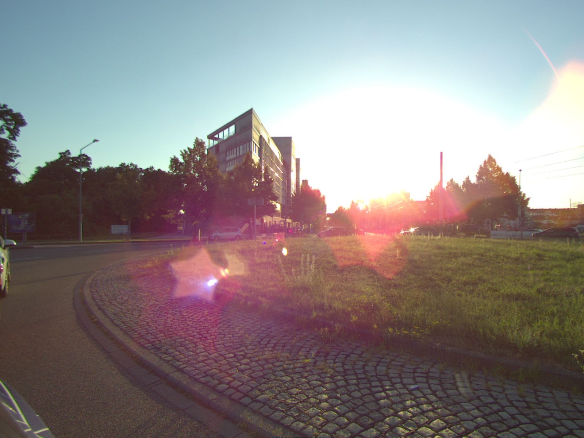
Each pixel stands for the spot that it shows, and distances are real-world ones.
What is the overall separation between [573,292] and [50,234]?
57.5 metres

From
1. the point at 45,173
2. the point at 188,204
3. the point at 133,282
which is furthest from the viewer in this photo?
the point at 45,173

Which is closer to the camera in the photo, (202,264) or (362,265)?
(362,265)

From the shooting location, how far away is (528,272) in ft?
27.3

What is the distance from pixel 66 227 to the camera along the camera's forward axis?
4969 cm

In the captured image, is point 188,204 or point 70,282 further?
point 188,204

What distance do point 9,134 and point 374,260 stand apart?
47.4 meters

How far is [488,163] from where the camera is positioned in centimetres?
6793

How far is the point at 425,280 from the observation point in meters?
7.40

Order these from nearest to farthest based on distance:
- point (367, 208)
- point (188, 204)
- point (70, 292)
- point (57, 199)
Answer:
1. point (70, 292)
2. point (188, 204)
3. point (57, 199)
4. point (367, 208)

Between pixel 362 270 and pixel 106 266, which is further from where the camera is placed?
pixel 106 266

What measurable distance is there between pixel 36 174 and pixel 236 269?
68082 millimetres

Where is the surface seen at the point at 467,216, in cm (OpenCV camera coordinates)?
(3847, -47, 7898)

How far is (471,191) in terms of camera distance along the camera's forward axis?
67467 millimetres

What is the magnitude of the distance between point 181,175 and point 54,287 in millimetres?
42245

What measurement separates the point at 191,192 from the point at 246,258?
3523 cm

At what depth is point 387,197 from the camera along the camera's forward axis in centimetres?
5672

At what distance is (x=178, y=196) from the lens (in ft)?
151

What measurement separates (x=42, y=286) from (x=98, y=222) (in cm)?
6394

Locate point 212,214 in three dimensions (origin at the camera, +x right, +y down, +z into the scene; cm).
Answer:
(-1052, -62, 4846)

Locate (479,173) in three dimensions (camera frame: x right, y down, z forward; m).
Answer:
(35.99, -8.52, 68.86)

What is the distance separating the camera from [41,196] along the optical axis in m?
57.9

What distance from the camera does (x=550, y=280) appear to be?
717cm
